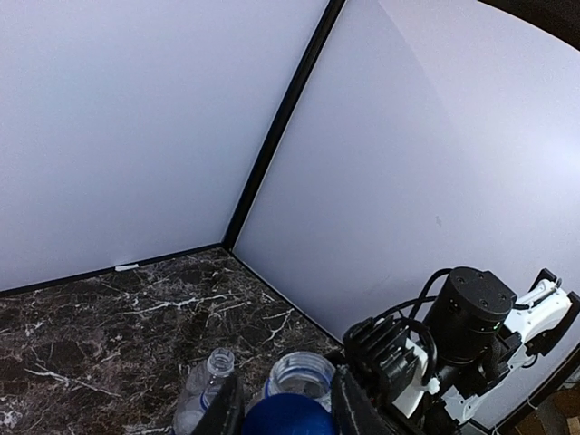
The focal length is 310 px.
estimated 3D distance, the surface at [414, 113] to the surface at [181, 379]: 75.2 cm
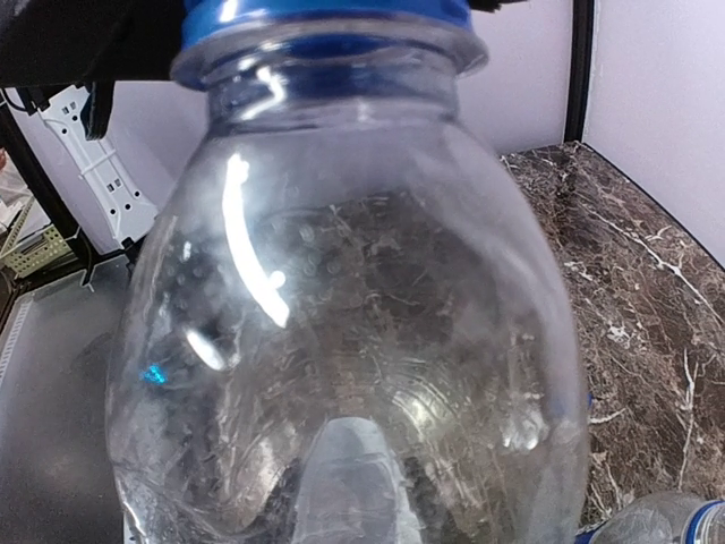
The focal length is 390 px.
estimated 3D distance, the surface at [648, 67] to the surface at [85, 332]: 100.8 cm
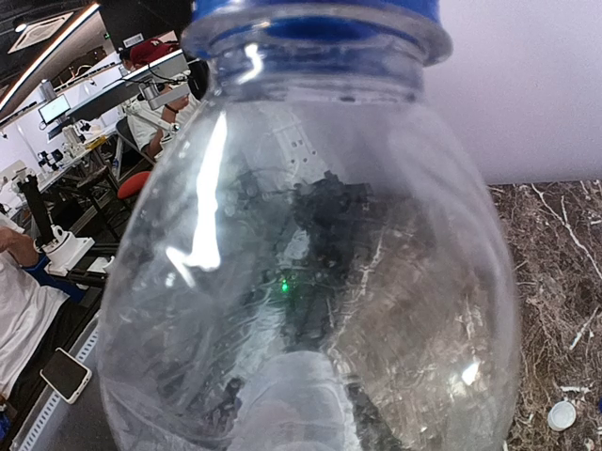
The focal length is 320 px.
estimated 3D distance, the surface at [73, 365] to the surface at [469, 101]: 90.7 cm
